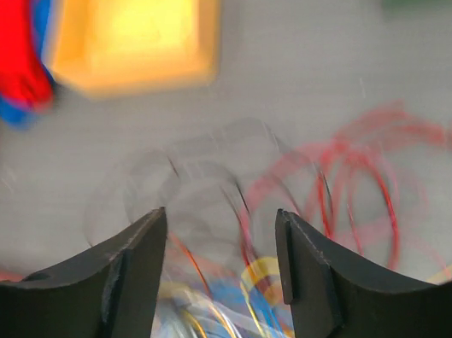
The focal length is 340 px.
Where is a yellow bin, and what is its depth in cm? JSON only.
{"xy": [127, 32], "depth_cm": 40.0}
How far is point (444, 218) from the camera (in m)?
0.263
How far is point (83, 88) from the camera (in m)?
0.408
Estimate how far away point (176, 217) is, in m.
0.337
